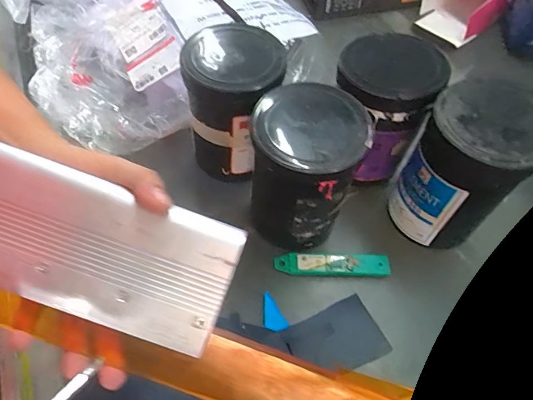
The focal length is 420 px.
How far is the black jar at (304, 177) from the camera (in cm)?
44.8
